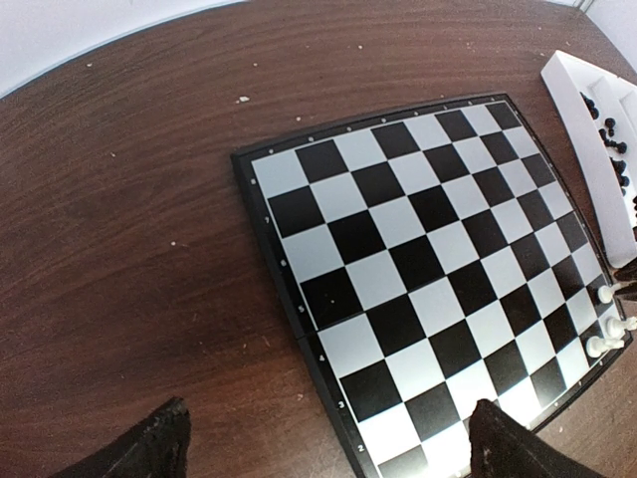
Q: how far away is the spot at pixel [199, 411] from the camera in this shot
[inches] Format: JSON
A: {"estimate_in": 7.7}
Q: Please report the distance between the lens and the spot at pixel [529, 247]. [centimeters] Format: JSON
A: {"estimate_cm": 23.4}
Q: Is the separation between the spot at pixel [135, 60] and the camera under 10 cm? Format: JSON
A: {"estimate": false}
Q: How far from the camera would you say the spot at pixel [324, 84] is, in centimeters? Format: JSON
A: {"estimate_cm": 28.6}
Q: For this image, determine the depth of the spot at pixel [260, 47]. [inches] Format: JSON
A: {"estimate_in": 11.7}
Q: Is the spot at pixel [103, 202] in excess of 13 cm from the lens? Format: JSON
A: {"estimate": true}
